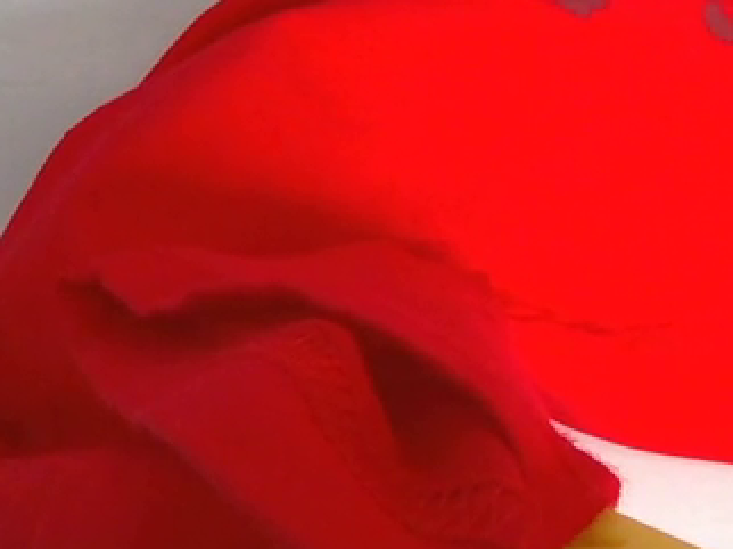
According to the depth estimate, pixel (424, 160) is 24 cm from the camera.
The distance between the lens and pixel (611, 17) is 27 cm.
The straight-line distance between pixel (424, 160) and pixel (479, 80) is 3 cm.
